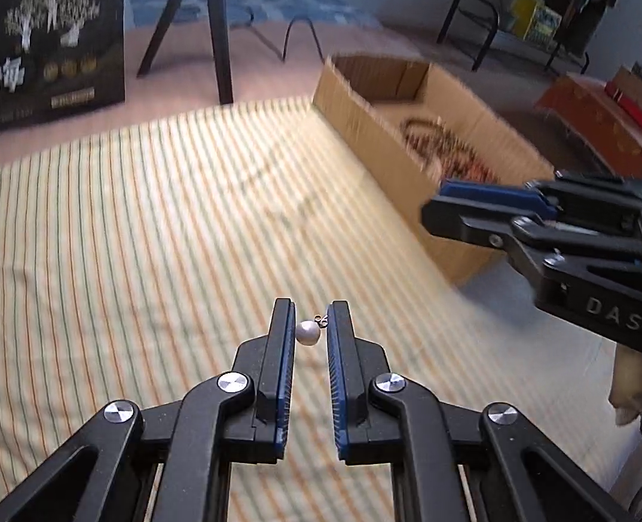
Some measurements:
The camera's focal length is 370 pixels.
How far do you reckon the point at (325, 82) is from the point at (438, 89), in millimetres? A rough figure will do. Reply in plain English. Answer: The Euclidean distance from the point at (325, 82) to the point at (438, 89) measures 162 millimetres.
So which is further, the point at (480, 275) or the point at (25, 247)? Reply in plain English. Answer: Between the point at (480, 275) and the point at (25, 247), the greater distance from the camera belongs to the point at (480, 275).
Give me the range from the camera to the point at (325, 82). Answer in millimetres. A rough figure will do. Reply in plain English. Answer: The depth of the point at (325, 82) is 341 millimetres.
Determine whether the point at (185, 390) is positioned at a distance of less than 400 millimetres from the camera. Answer: yep
